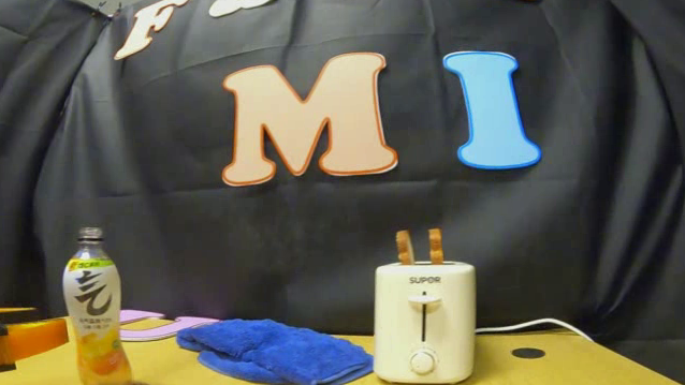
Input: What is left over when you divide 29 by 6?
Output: 5
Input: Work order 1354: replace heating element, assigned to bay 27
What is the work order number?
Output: 1354
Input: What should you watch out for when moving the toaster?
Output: Don't snag its power cord
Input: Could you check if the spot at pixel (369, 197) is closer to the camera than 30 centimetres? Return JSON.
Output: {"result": false}
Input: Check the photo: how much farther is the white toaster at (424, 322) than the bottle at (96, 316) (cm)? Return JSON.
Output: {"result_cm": 11.0}
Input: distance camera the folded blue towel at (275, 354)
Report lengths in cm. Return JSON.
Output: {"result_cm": 42.7}
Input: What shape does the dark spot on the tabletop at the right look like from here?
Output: Oval
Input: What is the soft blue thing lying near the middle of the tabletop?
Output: A towel
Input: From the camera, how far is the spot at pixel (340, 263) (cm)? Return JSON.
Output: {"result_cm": 70.5}
